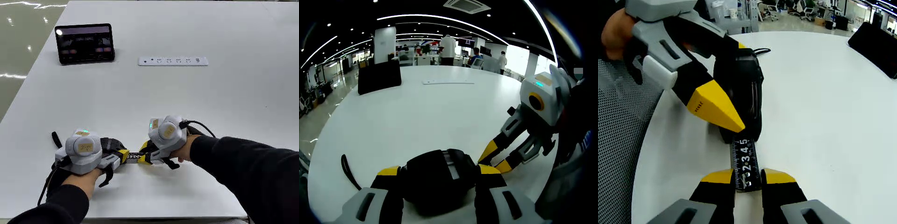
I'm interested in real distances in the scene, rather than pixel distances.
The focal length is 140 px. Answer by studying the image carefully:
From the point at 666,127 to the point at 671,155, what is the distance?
4.9 centimetres

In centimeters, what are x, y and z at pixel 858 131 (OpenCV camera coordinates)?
(15.6, 2.9, 14.4)

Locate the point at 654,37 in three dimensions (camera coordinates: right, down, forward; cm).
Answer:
(-7.7, -6.1, 8.1)

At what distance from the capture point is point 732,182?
8.7cm

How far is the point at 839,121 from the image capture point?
0.16m

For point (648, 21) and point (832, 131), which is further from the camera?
point (832, 131)

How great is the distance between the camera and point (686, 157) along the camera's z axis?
0.14 m

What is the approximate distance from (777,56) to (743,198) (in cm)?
28.1

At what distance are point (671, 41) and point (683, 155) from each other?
0.409ft

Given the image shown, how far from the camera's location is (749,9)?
2.389 ft

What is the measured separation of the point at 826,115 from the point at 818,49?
25.4 cm

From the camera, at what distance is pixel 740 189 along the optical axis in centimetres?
10.6

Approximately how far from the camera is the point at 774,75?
0.776ft

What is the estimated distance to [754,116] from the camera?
125mm

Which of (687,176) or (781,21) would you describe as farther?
(781,21)

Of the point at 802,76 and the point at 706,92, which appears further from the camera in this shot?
the point at 802,76

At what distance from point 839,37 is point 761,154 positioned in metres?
0.58

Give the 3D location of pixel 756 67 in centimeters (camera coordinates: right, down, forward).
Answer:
(0.8, -3.9, 11.5)

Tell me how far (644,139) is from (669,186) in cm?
9.1

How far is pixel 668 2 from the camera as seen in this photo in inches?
2.95

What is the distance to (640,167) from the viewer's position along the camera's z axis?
128 mm

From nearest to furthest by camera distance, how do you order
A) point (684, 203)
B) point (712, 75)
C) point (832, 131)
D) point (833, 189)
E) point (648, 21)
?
1. point (684, 203)
2. point (648, 21)
3. point (833, 189)
4. point (832, 131)
5. point (712, 75)

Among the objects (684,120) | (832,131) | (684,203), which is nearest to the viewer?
(684,203)
